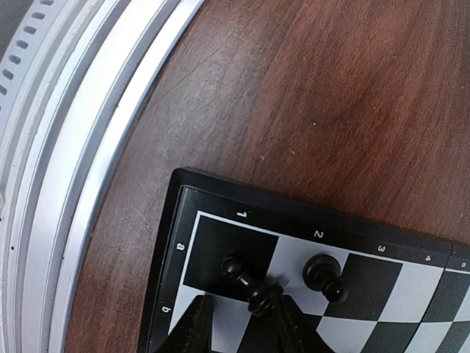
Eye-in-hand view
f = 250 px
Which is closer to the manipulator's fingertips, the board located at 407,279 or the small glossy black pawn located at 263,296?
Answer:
the small glossy black pawn
